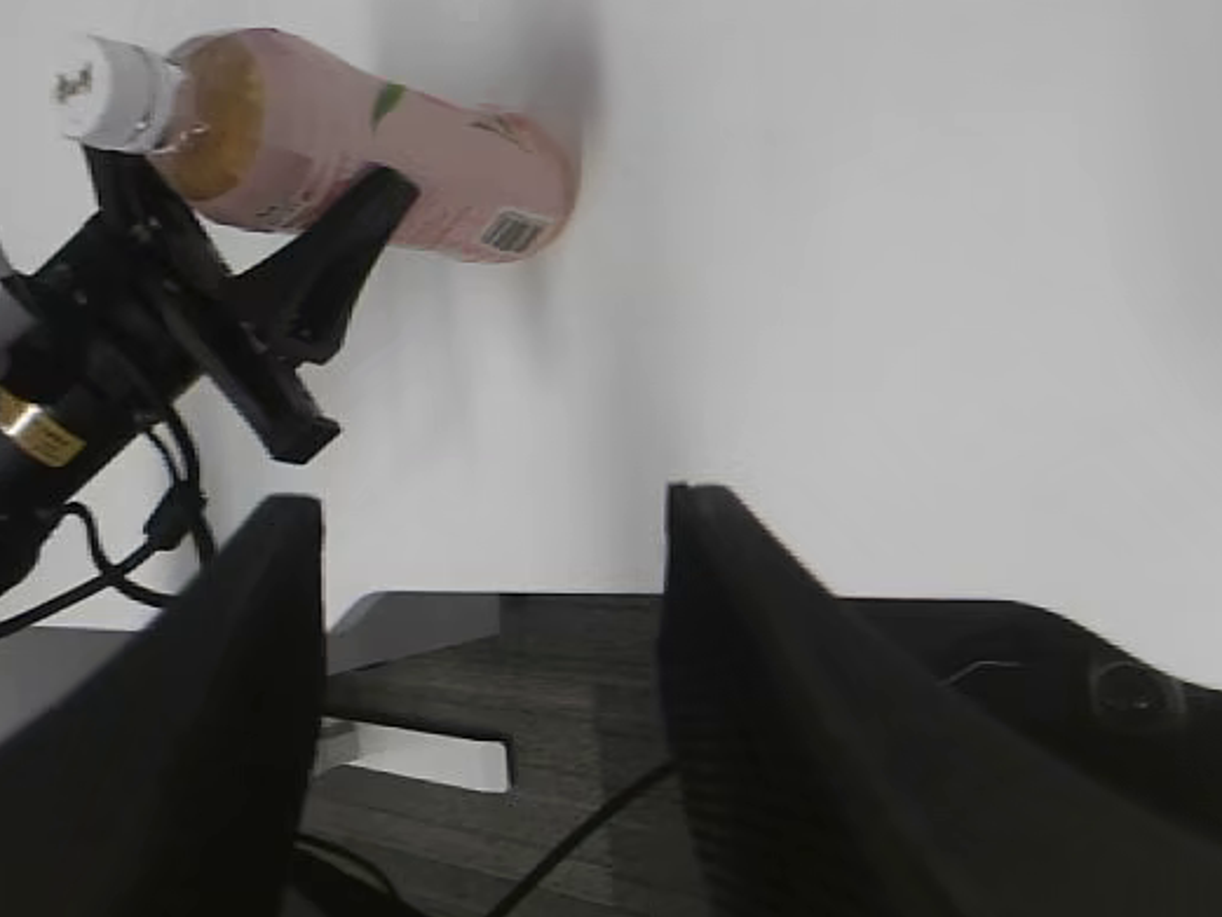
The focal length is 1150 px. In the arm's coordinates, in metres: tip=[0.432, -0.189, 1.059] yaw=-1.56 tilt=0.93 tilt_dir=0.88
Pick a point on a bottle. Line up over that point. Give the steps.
Bottle: at (367, 144)
Spot straight below the gripper: (1201, 502)
Error right in the picture ≈ -0.204 m
Error up in the picture ≈ 0.116 m
Picture right, in the arm's axes = (cos(yaw), sin(yaw)) = (cos(-1.56), sin(-1.56)) = (0.011, -1.000)
Picture up, in the arm's axes = (-sin(yaw), cos(yaw)) = (1.000, 0.011)
Move = error right * picture right + error up * picture up = -0.204 * (0.011, -1.000) + 0.116 * (1.000, 0.011) = (0.114, 0.205) m
Target = tip + move = (0.432, -0.189) + (0.114, 0.205) = (0.546, 0.016) m
Distance to move = sqrt(0.114^2 + 0.205^2) = 0.235 m
Lined up already (within 0.02 m)? 0.235 >= 0.02, so no
